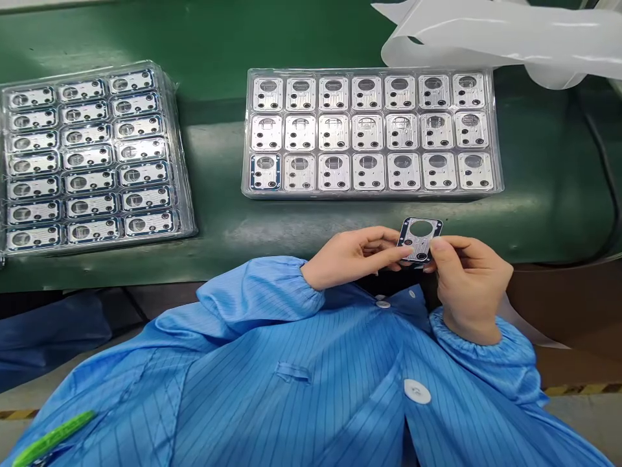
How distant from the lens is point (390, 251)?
0.210 meters

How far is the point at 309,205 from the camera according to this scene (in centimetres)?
28.4

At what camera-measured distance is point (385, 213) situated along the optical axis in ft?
0.922

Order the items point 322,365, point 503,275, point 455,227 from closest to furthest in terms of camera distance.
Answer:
point 322,365 < point 503,275 < point 455,227

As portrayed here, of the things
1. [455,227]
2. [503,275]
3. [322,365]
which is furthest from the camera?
[455,227]

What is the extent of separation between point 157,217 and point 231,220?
0.292ft

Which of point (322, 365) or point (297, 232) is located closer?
point (322, 365)

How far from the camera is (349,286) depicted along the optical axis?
0.337 metres

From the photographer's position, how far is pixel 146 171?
270 millimetres

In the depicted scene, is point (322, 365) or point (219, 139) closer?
point (322, 365)

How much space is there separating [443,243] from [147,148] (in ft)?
1.288

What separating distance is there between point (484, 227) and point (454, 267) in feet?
0.427

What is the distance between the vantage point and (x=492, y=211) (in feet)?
0.907

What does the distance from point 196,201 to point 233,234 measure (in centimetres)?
8.1

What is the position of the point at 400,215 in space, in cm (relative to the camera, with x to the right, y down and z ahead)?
(12.1, -3.2, 28.0)

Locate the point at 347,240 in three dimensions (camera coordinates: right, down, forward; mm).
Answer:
(38, 10, 214)

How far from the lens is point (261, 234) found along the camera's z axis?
28.1 cm

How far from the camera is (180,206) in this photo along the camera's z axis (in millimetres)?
267

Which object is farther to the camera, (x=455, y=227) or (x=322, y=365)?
(x=455, y=227)

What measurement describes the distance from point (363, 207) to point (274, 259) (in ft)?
0.488

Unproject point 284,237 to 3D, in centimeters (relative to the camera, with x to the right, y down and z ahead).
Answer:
(-3.6, 0.8, 28.0)

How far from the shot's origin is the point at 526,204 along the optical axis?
0.279 metres

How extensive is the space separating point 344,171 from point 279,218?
11.8cm
